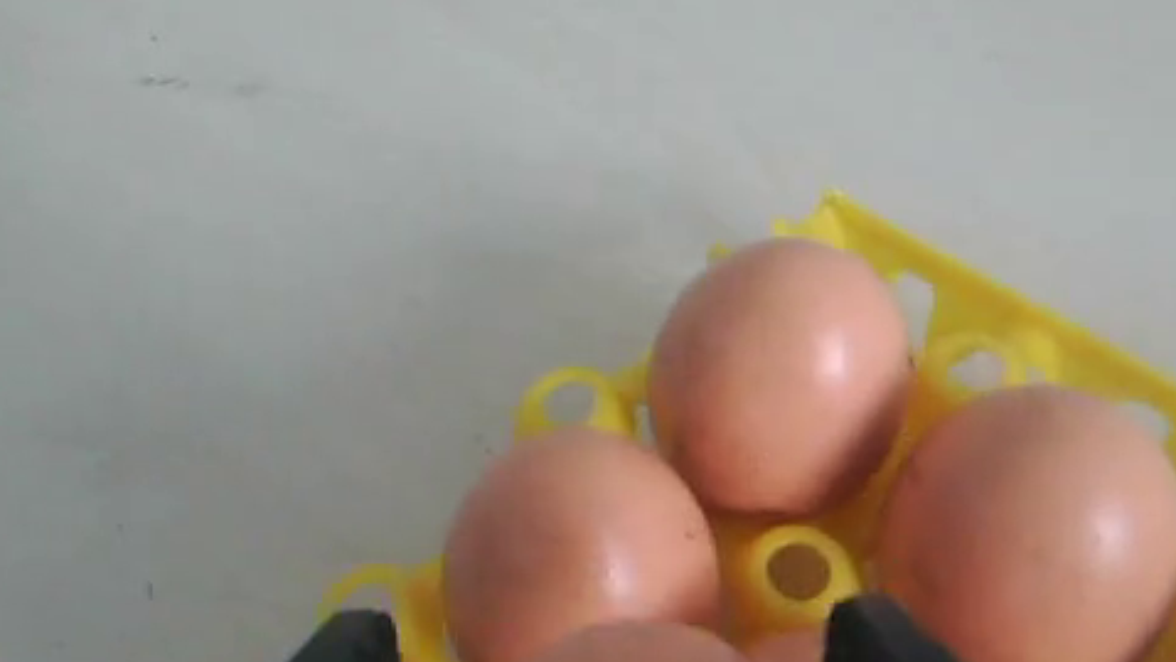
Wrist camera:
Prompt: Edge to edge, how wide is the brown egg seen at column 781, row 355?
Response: ~0.040 meters

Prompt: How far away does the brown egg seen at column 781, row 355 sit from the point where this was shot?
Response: ~0.179 meters

